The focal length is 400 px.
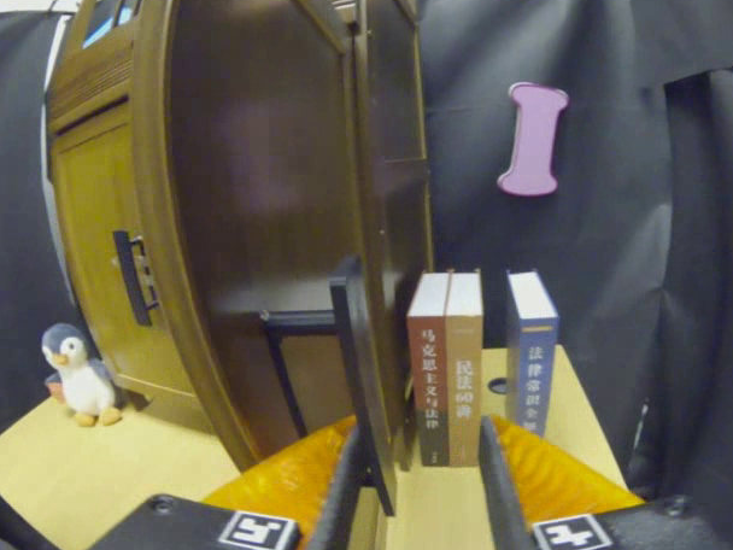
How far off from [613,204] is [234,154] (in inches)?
35.99

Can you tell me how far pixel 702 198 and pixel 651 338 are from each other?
18.50 inches

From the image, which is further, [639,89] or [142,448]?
[639,89]

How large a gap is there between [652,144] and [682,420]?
776 millimetres

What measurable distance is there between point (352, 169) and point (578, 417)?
0.531 m

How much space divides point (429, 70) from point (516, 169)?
1.103 feet

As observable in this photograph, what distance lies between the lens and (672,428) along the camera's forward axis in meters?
0.641

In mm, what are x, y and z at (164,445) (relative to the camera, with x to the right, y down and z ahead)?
(-376, 341, 563)

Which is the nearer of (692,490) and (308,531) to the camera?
(308,531)

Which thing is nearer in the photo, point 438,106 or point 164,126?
point 164,126

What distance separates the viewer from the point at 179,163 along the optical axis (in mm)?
124

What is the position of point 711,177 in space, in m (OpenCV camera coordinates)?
(0.661, -0.219, 0.503)

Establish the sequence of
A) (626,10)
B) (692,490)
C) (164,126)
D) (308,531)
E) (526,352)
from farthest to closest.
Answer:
(626,10)
(692,490)
(526,352)
(164,126)
(308,531)

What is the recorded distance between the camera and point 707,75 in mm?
414

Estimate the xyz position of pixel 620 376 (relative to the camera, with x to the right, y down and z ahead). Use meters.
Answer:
(0.692, 0.330, 0.868)

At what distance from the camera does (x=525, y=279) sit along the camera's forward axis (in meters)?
0.472

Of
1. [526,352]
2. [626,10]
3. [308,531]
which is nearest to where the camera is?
[308,531]

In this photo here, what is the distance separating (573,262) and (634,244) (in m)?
0.178

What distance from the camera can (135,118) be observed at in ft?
0.347

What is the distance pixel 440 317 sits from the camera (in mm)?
405

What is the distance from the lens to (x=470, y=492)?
0.426 m

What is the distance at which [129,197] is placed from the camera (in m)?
0.439

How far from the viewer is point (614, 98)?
71.2 centimetres
